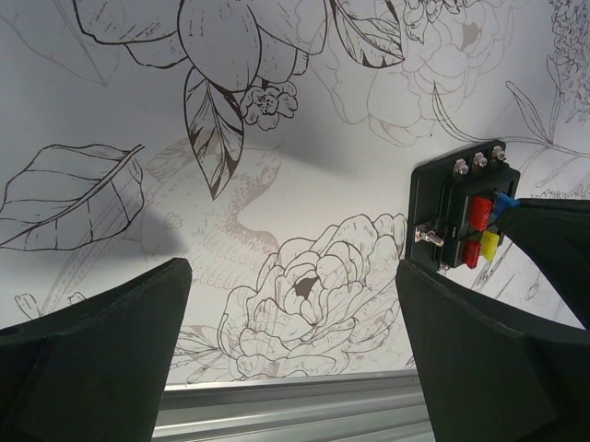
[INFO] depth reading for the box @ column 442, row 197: 21.3 cm
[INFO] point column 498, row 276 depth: 31.1 cm
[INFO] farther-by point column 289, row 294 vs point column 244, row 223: 3.6 cm
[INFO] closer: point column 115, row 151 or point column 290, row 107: Point column 115, row 151
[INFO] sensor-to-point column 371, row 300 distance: 24.2 cm
